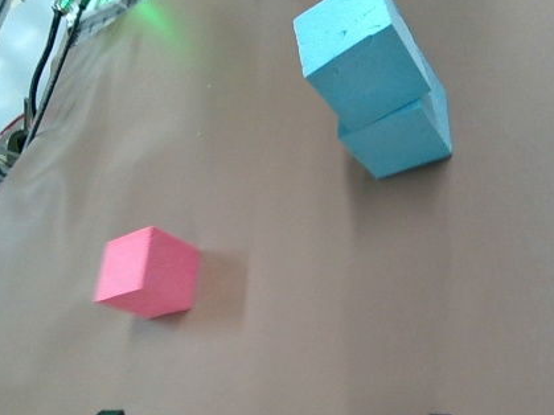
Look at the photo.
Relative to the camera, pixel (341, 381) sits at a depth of 34.0 cm.
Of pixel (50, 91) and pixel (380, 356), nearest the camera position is pixel (380, 356).
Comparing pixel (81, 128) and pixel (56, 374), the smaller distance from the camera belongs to pixel (56, 374).
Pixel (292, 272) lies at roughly 40.6 cm from the camera.
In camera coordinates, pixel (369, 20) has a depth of 29.2 cm.
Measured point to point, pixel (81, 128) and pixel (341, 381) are 56.9 cm apart.
